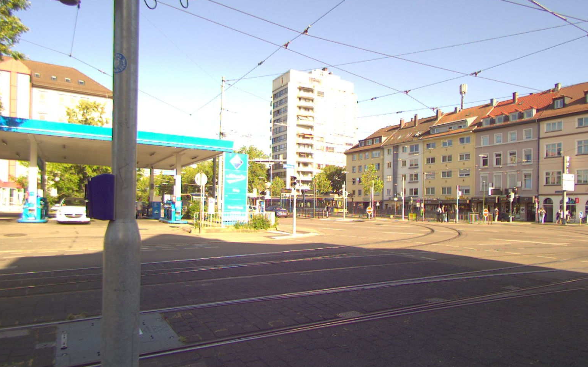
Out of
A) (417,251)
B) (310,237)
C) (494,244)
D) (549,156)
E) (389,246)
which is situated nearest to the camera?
(417,251)

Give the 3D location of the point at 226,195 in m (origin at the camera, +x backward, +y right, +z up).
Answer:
(-19.62, -3.55, -0.62)

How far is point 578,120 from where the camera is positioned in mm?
51684

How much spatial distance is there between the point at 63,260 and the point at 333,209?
4396 centimetres

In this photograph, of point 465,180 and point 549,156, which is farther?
point 465,180

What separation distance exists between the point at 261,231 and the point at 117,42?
1702cm

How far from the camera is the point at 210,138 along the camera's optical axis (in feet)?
77.3

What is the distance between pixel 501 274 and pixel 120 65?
812cm

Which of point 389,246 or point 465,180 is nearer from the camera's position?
point 389,246

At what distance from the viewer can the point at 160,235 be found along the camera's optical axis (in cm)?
1550

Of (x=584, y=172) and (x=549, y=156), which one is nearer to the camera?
(x=584, y=172)

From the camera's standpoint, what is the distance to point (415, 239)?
14799mm

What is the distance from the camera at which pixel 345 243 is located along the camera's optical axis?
1271 cm

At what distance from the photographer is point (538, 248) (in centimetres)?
1223

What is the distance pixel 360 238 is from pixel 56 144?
20268mm

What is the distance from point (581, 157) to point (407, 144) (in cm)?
3004

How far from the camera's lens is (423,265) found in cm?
830

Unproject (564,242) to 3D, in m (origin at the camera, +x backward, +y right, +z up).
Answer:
(-14.67, 10.41, -2.21)

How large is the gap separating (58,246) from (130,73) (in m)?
13.1

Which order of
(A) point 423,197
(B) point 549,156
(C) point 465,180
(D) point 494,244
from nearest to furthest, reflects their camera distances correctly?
(D) point 494,244, (B) point 549,156, (C) point 465,180, (A) point 423,197

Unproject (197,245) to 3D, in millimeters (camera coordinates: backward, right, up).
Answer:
(-12566, -3254, -1999)

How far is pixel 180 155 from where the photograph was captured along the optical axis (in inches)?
1139

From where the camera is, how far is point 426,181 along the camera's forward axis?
236 feet
